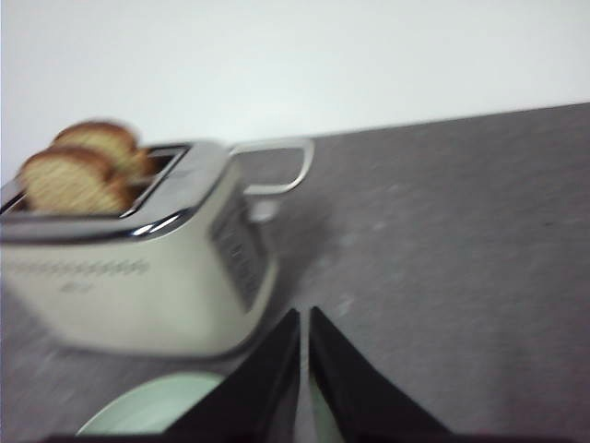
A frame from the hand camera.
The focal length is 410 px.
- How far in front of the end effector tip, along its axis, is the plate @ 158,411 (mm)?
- 187 millimetres ahead.
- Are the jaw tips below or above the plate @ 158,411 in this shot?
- The jaw tips appear above the plate @ 158,411 in the shot.
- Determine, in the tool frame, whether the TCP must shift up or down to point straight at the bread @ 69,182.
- In the gripper frame, the vertical direction toward the bread @ 69,182 is down.
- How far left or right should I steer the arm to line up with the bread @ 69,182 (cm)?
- Roughly 19.4 centimetres to the left for the bread @ 69,182.
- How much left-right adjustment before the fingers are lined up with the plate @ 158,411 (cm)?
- 13.1 centimetres to the left to line up with the plate @ 158,411.
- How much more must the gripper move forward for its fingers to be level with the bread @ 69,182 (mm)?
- 232 millimetres ahead.
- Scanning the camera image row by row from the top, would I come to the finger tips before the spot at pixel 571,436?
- Yes.
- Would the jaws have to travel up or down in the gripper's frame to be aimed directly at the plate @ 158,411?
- In the gripper's own frame, pointing straight at the plate @ 158,411 requires the gripper to move down.
